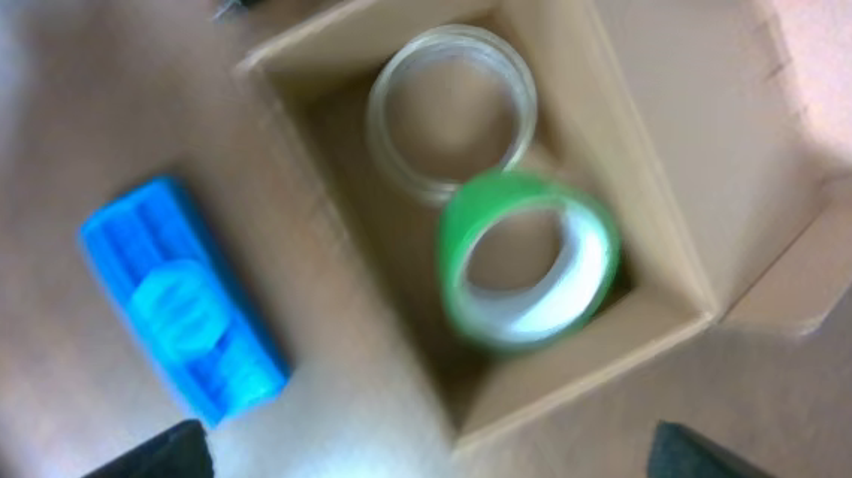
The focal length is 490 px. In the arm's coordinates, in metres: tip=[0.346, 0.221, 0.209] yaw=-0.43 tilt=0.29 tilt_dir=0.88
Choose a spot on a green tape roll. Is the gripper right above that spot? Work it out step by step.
Green tape roll: pixel (510, 320)
Where the gripper would land: (411, 272)
Offset right in the image ≈ 0.056 m
Offset up in the image ≈ -0.022 m
Image right, in the arm's axes = (cos(yaw), sin(yaw)) = (cos(-0.43), sin(-0.43)) = (0.909, -0.417)
Image up, in the arm's axes = (-sin(yaw), cos(yaw)) = (0.417, 0.909)
Move = offset right × image right + offset up × image up = 0.056 × (0.909, -0.417) + (-0.022) × (0.417, 0.909) = (0.042, -0.043) m
New position = tip + move = (0.346, 0.221) + (0.042, -0.043) = (0.388, 0.178) m
Length of the move = √(0.042² + (-0.043)²) = 0.060 m
Lined up (within 0.02 m)? 0.060 ≥ 0.02, so no
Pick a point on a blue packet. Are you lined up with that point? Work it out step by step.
Blue packet: pixel (159, 266)
Where the gripper would land: (411, 272)
Offset right in the image ≈ -0.146 m
Offset up in the image ≈ 0.007 m
Image right, in the arm's axes = (cos(yaw), sin(yaw)) = (cos(-0.43), sin(-0.43)) = (0.909, -0.417)
Image up, in the arm's axes = (-sin(yaw), cos(yaw)) = (0.417, 0.909)
Move = offset right × image right + offset up × image up = -0.146 × (0.909, -0.417) + 0.007 × (0.417, 0.909) = (-0.130, 0.067) m
New position = tip + move = (0.346, 0.221) + (-0.130, 0.067) = (0.216, 0.288) m
Length of the move = √((-0.130)² + 0.067²) = 0.146 m
Lined up (within 0.02 m)? 0.146 ≥ 0.02, so no
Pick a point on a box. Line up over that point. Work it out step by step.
Box: pixel (724, 112)
Where the gripper would land: (411, 272)
Offset right in the image ≈ 0.151 m
Offset up in the image ≈ 0.090 m
Image right, in the arm's axes = (cos(yaw), sin(yaw)) = (cos(-0.43), sin(-0.43)) = (0.909, -0.417)
Image up, in the arm's axes = (-sin(yaw), cos(yaw)) = (0.417, 0.909)
Move = offset right × image right + offset up × image up = 0.151 × (0.909, -0.417) + 0.090 × (0.417, 0.909) = (0.175, 0.019) m
New position = tip + move = (0.346, 0.221) + (0.175, 0.019) = (0.521, 0.240) m
Length of the move = √(0.175² + 0.019²) = 0.176 m
Lined up before moving (within 0.02 m)? 0.176 ≥ 0.02, so no
